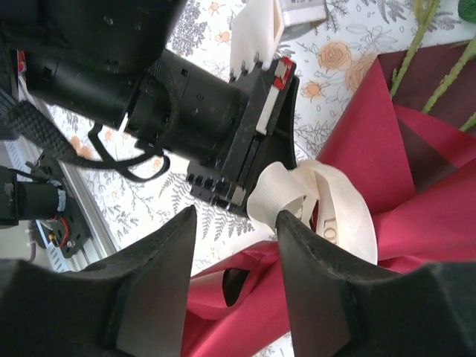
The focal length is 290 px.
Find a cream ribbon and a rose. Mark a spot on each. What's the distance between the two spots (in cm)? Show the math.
Cream ribbon: at (344, 223), depth ≈ 17.3 cm
Rose: at (335, 55), depth ≈ 29.1 cm
Gap across the image ≈ 15.3 cm
Depth gap = 29.1 - 17.3 = 11.8 cm
Total distance = sqrt(gap across the image^2 + depth gap^2) = sqrt(15.3^2 + 11.8^2) = 19.3 cm
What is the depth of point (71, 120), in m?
0.51
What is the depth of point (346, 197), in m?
0.18
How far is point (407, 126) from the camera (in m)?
0.23
